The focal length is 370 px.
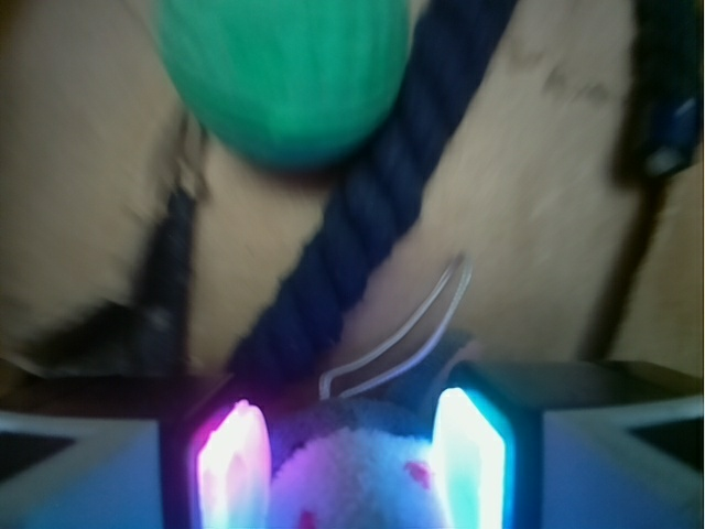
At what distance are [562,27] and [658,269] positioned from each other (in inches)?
2.50

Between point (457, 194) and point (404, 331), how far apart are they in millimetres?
35

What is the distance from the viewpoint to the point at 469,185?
0.273 ft

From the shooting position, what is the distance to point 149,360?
0.084 metres

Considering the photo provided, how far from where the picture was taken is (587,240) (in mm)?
85

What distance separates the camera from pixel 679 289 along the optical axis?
0.282 feet

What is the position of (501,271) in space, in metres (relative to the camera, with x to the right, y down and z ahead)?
(0.040, 0.000, 0.087)

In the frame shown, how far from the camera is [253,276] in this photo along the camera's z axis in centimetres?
8.7

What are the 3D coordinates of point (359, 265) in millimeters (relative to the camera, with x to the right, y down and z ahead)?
(5, -1, 78)

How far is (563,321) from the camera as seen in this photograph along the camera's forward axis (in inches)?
3.50

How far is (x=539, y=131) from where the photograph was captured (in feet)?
0.265

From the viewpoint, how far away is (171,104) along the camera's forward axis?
78 mm

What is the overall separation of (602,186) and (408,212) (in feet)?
0.163

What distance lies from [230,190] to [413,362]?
0.196ft

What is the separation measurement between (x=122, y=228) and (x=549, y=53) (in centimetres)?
10.6

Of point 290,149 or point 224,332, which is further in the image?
point 224,332

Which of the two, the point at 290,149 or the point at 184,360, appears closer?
the point at 290,149

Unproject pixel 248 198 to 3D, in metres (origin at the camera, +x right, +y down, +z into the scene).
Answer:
(-0.020, -0.016, 0.083)

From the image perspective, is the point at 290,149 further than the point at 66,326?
No

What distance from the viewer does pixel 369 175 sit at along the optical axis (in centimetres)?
7.3
